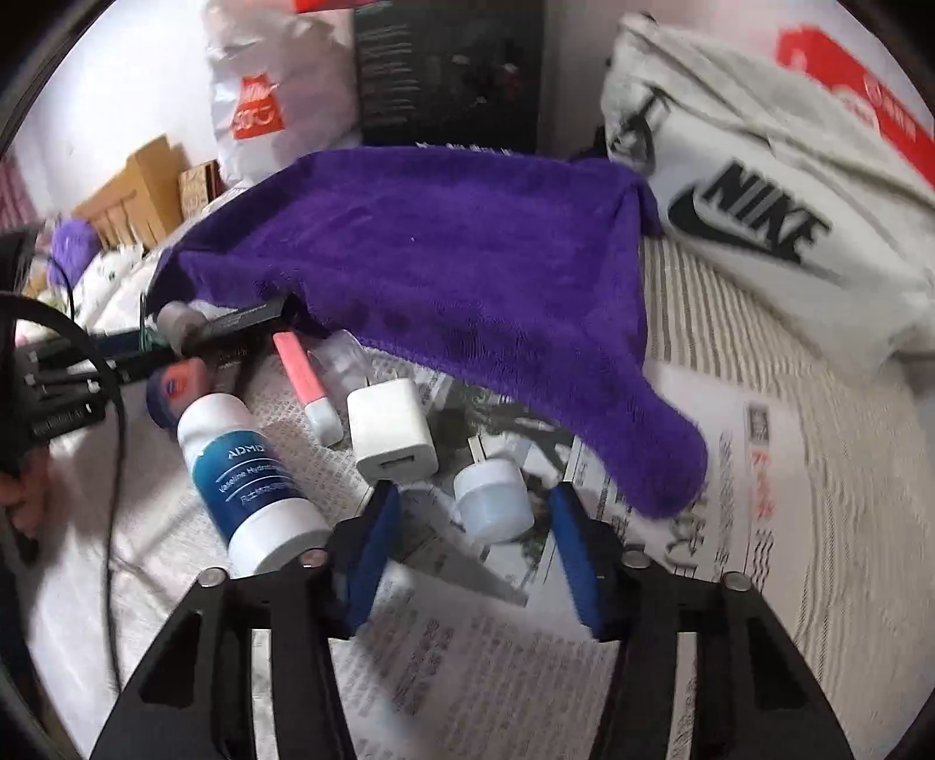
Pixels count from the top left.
Determine the length of the white charger at (391, 437). Roughly is fine. Approx. 4 centimetres.
Please report the distance between the lens and the pink marker at (310, 391). Roughly is fine. Approx. 14 centimetres.
Which is farther from the spot the photo was taken from, the white charger at (391, 437) or the bottle at (258, 507)? The white charger.
